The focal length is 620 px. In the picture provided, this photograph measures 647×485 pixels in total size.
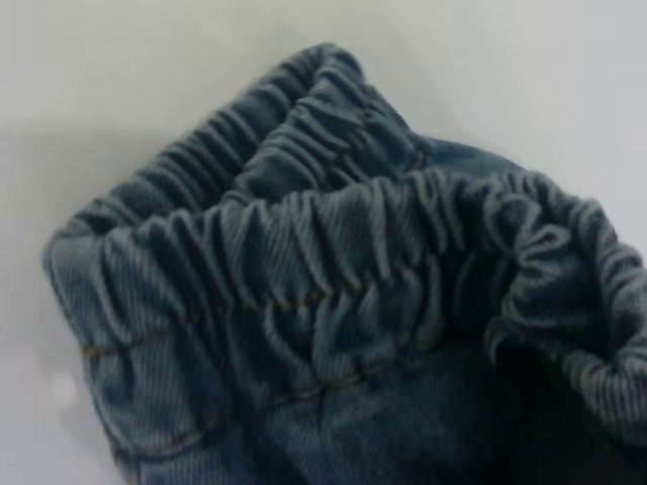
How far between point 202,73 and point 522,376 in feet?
0.34

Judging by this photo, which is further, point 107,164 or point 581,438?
point 107,164

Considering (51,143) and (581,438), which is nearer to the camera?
(581,438)

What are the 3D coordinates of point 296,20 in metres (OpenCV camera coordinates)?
(-0.009, -0.063, 0.172)

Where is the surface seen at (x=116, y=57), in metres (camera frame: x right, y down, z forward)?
(-0.049, -0.045, 0.144)

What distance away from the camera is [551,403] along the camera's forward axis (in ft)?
0.34

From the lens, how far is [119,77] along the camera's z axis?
0.14m

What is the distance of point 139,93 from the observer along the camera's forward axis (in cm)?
14.6

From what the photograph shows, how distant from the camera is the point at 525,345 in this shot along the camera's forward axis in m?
0.12

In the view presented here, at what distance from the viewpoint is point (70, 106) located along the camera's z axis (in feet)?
0.45

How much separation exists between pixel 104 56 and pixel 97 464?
90 millimetres

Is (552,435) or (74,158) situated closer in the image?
(552,435)

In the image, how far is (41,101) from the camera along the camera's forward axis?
133mm

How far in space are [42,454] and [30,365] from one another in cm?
1.8

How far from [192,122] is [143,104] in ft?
0.04

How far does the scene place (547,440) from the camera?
93 millimetres

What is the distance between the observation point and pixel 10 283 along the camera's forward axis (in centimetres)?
12.4
